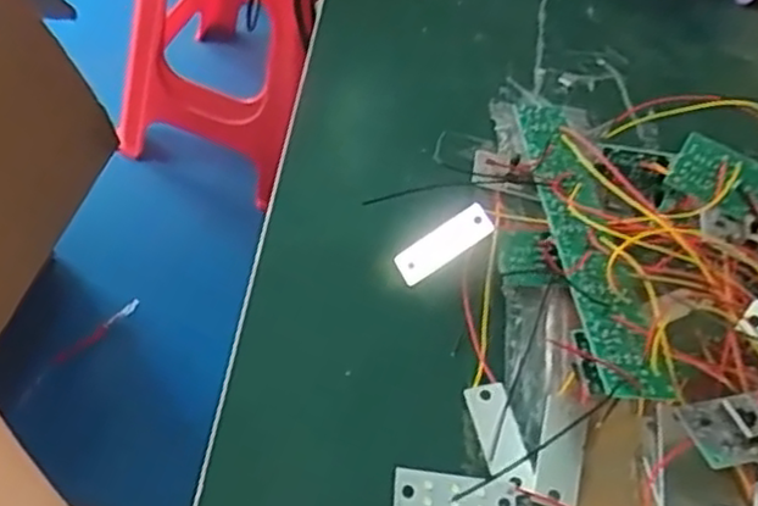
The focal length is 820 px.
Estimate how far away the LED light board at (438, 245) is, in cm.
37.2
